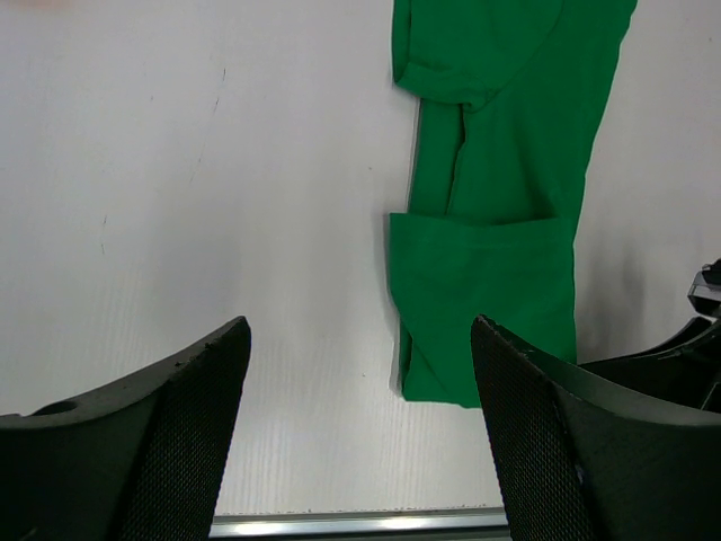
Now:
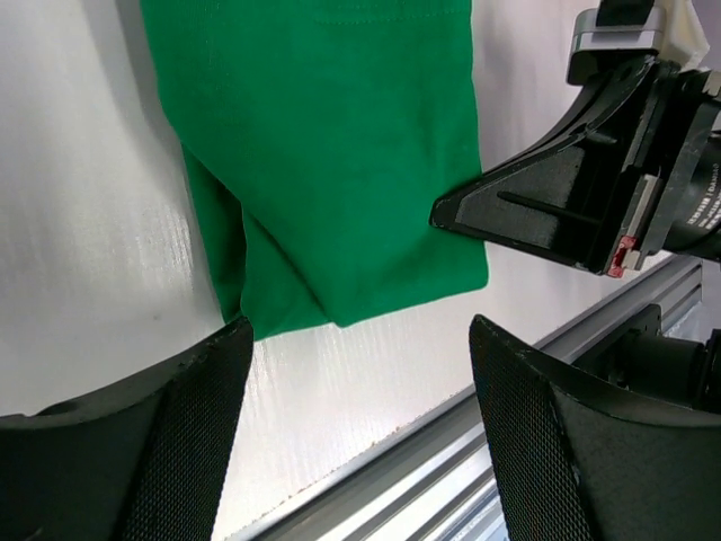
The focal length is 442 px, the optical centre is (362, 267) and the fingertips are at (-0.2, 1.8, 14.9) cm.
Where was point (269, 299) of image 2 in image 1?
[417, 380]
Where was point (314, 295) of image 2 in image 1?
[441, 390]
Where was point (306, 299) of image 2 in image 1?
[438, 387]
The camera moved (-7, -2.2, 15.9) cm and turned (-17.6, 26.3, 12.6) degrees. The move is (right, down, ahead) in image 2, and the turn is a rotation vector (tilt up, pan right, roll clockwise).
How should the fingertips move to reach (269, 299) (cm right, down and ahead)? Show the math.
Same point in image 1: (417, 380)
Lens distortion: small
Corrected for the turn = (417, 380) rotated by (17.6, -26.3, -12.6) degrees = (218, 251)
Parallax in x = 218 - 269 = -51 px
Pixels from centre = 218 - 362 = -144 px
Depth = (focal length · move right - pixels from centre · move ahead) / parallax = (442 · (-7) - (-144) · 15.9) / (-51) = (-3094 - (-2289.6)) / (-51) = -804.4 / (-51) = 15.8 cm
Right of the camera = (x - centre x) · depth / focal length = (269 - 362) · 15.8 / 442 = -3.3 cm
Down from the camera = (y - centre y) · depth / focal length = (299 - 267) · 15.8 / 442 = 1.1 cm
Offset = (right, down, depth) - fingertips = (-3.3, 1.1, 15.8) - (-0.2, 1.8, 14.9) = (-3.1, -0.7, 0.9) cm
If I closed now, would that point be between the fingertips? maybe
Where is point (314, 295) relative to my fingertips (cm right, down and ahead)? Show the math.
Same point in image 1: (441, 390)
Lens distortion: small
Corrected for the turn = (441, 390) rotated by (17.6, -26.3, -12.6) degrees = (245, 254)
Parallax in x = 245 - 314 = -69 px
Pixels from centre = 245 - 362 = -117 px
Depth = (focal length · move right - pixels from centre · move ahead) / parallax = (442 · (-7) - (-117) · 15.9) / (-69) = (-3094 - (-1860.3)) / (-69) = -1233.7 / (-69) = 17.9 cm
Right of the camera = (x - centre x) · depth / focal length = (314 - 362) · 17.9 / 442 = -1.9 cm
Down from the camera = (y - centre y) · depth / focal length = (295 - 267) · 17.9 / 442 = 1.1 cm
Offset = (right, down, depth) - fingertips = (-1.9, 1.1, 17.9) - (-0.2, 1.8, 14.9) = (-1.7, -0.7, 3.0) cm
If I closed now, would that point be between the fingertips? no
